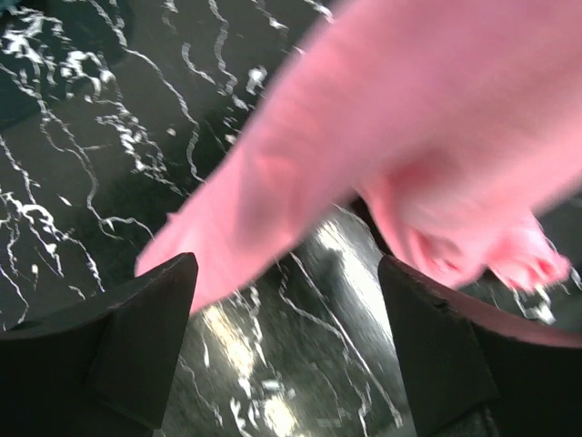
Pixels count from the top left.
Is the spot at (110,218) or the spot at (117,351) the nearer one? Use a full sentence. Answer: Of the spot at (110,218) and the spot at (117,351), the camera is closer to the spot at (117,351).
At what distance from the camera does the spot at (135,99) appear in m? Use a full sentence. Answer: The spot at (135,99) appears at a camera distance of 0.290 m.
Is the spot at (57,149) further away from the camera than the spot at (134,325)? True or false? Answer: true
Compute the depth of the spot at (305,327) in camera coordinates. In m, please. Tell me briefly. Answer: The spot at (305,327) sits 0.274 m from the camera.
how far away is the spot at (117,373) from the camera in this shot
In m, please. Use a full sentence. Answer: The range from the camera to the spot at (117,373) is 0.086 m.
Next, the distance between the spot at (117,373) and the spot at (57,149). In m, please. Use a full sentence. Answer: The spot at (117,373) and the spot at (57,149) are 0.270 m apart.
